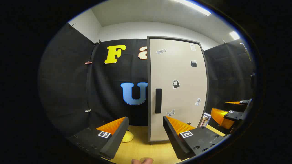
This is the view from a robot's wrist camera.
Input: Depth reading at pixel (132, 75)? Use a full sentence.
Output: Looking through the camera, pixel (132, 75) is about 85.0 cm away.
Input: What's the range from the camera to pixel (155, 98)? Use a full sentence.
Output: In camera coordinates, pixel (155, 98) has a depth of 36.0 cm.
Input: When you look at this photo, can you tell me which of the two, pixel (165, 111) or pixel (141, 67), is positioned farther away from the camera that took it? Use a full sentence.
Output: Ranking pixel (165, 111) and pixel (141, 67) by depth, the farther comes out as pixel (141, 67).
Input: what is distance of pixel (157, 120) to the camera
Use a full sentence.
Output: Pixel (157, 120) has a depth from the camera of 36.8 cm.
